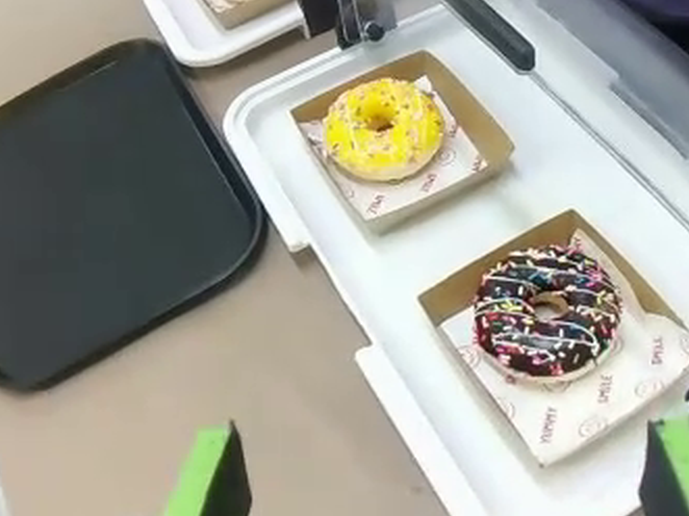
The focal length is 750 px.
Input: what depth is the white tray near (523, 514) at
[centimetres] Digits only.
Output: 40.8
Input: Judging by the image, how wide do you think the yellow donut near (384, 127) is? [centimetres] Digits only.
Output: 9.1
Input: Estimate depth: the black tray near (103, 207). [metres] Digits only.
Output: 0.612
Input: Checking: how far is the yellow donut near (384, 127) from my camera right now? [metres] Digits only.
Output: 0.604
